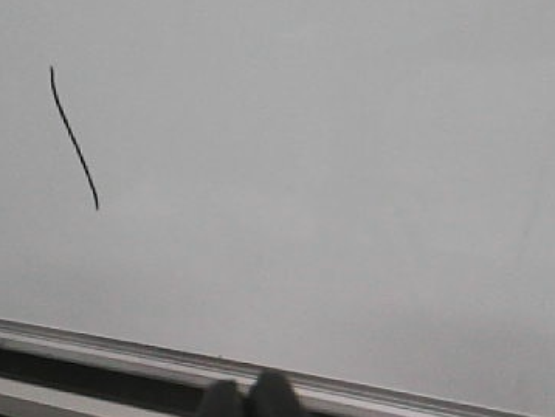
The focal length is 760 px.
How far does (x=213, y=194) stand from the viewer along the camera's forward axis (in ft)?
1.15

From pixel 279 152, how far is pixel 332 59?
0.05 metres

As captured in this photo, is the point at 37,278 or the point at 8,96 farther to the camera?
the point at 37,278

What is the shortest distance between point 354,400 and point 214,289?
0.09m

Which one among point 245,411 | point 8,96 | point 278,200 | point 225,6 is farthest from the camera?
point 8,96

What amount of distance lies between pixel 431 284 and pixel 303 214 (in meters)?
0.06

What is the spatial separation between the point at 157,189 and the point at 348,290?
4.03 inches

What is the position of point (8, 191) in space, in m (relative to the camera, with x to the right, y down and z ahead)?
(-0.144, -0.009, 0.402)

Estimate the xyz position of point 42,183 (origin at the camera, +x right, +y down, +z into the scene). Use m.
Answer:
(-0.122, -0.013, 0.390)

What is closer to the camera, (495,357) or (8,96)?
(495,357)

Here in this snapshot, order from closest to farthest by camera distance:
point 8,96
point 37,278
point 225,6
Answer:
point 225,6, point 8,96, point 37,278

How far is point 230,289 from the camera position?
370 millimetres

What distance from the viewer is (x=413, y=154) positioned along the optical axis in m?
0.30

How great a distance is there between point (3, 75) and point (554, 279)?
0.880 feet

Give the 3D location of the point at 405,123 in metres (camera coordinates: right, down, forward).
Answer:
(0.050, -0.033, 0.300)

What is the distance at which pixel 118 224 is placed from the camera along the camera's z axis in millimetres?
381

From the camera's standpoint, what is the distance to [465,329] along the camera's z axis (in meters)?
0.33

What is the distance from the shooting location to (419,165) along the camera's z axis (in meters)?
0.30

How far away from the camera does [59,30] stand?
1.136ft

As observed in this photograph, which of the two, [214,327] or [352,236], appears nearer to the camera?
[352,236]

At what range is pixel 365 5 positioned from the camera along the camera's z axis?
288 millimetres

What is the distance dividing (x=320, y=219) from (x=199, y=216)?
6.1 cm

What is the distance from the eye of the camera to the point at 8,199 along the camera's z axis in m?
0.41
